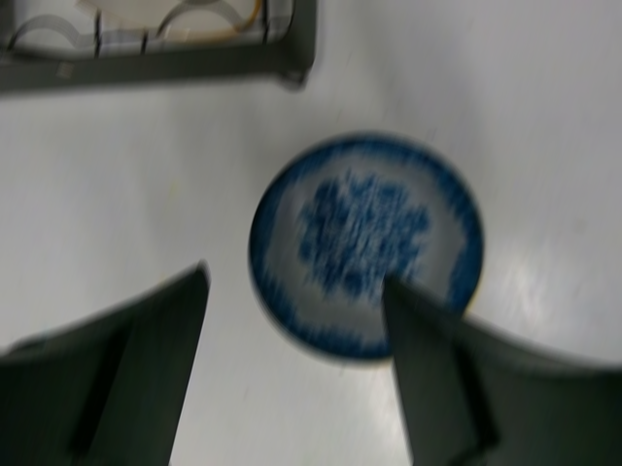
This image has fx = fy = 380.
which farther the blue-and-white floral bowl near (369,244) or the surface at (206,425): the surface at (206,425)
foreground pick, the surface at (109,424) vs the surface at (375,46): the surface at (109,424)
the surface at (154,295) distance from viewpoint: 0.11 m
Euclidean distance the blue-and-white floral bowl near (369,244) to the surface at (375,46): 0.14 m
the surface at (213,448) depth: 0.29 m
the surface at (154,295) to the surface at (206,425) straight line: 0.22 m
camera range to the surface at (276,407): 0.28 m
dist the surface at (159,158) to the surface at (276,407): 0.21 m
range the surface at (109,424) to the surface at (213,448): 0.25 m
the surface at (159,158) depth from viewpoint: 0.29 m
